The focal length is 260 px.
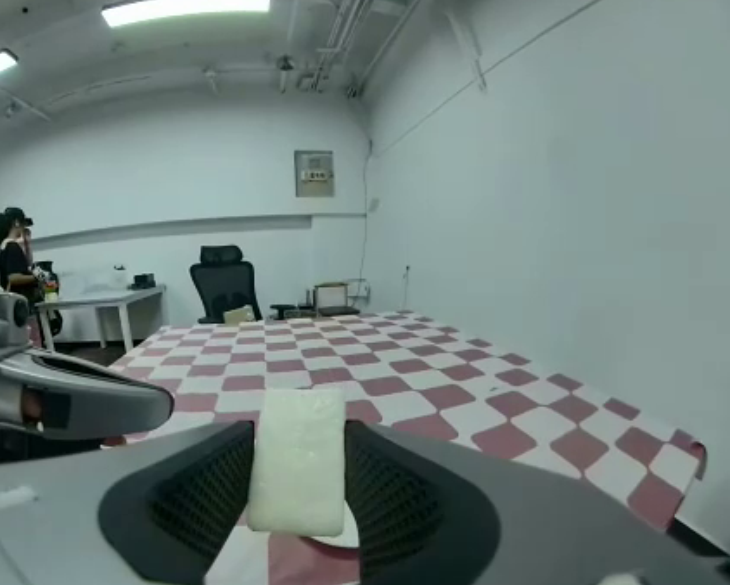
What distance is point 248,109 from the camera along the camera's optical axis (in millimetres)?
2435

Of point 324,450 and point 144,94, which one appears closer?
point 324,450

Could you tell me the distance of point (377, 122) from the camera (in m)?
2.70

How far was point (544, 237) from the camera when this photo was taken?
124.5 cm

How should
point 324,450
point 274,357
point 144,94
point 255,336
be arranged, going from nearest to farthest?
1. point 324,450
2. point 274,357
3. point 255,336
4. point 144,94

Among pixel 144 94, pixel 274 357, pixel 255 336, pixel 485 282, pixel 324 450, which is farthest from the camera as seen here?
pixel 144 94

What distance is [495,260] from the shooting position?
1555 mm

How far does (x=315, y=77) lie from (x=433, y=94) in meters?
1.46

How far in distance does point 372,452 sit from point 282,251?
2981 mm

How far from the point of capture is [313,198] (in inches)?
112.45

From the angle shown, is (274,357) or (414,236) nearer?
(274,357)

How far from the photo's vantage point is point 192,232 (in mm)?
2472

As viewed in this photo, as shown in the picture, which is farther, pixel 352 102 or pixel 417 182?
pixel 352 102

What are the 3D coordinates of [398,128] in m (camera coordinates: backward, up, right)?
(-2.354, 1.565, 0.379)

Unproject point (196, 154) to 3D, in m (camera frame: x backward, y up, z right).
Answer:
(-2.310, 1.568, -1.786)

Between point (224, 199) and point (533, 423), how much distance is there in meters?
3.04

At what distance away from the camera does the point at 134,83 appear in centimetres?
172.5

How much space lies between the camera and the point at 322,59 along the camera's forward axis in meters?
2.17

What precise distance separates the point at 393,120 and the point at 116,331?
13.090ft

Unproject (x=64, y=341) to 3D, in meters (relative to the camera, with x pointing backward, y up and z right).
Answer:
(-1.980, -0.644, -3.828)

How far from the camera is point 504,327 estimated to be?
1518 millimetres

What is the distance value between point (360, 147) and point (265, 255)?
171.4 cm

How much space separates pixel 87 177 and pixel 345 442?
3860 mm
